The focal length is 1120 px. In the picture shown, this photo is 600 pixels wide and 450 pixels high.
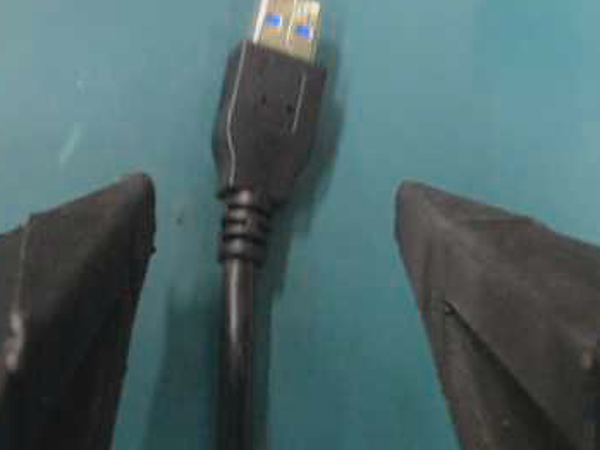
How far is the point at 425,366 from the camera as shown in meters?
0.19

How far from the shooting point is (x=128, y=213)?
0.448 ft

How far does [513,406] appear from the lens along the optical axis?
0.12m

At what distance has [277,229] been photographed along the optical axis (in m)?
0.19

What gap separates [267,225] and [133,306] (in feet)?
0.14

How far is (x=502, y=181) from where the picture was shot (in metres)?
0.20

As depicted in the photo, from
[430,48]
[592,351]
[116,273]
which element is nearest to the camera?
[592,351]

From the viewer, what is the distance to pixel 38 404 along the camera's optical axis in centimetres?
10.0

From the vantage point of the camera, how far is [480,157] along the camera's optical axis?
0.20m

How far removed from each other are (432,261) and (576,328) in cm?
4.7

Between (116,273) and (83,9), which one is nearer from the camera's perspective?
(116,273)

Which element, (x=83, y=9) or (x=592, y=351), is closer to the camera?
(x=592, y=351)

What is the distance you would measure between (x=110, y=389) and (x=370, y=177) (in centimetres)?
7.8

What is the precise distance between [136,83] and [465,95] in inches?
2.40

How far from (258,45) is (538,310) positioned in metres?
0.10

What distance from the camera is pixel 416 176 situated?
201 millimetres

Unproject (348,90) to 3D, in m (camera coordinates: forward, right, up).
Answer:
(0.204, 0.009, 0.025)

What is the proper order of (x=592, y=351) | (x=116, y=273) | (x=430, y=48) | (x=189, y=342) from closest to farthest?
(x=592, y=351), (x=116, y=273), (x=189, y=342), (x=430, y=48)

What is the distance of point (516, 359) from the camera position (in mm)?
113

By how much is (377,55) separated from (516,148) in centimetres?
3.1

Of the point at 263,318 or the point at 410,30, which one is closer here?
the point at 263,318

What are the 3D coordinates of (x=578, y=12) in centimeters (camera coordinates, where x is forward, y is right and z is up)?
(22.0, 5.5, 4.2)

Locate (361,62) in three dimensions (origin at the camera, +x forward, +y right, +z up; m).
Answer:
(0.207, 0.012, 0.030)
